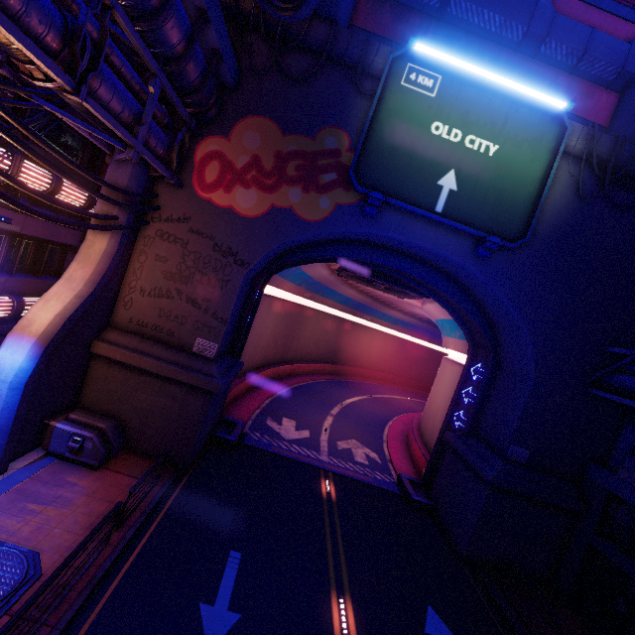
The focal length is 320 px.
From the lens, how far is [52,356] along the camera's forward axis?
10492 millimetres

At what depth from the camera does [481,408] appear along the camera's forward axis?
16.5 metres

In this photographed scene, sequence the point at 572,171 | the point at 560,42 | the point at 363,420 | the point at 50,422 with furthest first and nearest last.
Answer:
the point at 363,420, the point at 560,42, the point at 572,171, the point at 50,422

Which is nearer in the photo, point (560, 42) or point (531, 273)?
point (531, 273)

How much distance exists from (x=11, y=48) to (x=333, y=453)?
20.4 meters

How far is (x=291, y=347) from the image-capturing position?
110 ft

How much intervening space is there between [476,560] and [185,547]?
1217cm

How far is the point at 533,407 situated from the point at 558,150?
1068cm

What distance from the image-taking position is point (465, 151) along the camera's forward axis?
1257 cm

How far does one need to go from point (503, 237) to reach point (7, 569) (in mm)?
18014

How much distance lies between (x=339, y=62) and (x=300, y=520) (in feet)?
60.6

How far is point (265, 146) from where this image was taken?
42.3 feet

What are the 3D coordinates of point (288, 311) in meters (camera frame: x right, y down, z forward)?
(-2.74, -0.60, 29.73)

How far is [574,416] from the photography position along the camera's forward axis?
14.0 metres

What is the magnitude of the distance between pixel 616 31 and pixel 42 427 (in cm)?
2988

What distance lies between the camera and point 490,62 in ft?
49.3

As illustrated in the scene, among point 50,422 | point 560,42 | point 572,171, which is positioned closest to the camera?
point 50,422

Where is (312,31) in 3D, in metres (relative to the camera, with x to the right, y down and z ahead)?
(-0.21, -11.13, 12.34)

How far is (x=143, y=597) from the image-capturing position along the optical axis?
7945 millimetres

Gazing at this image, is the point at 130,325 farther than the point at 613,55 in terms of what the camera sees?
No

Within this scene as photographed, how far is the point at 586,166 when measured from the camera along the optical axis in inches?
512

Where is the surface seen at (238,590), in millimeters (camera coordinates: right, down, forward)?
(-2228, 7722, 8969)

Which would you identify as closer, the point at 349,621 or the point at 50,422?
the point at 349,621
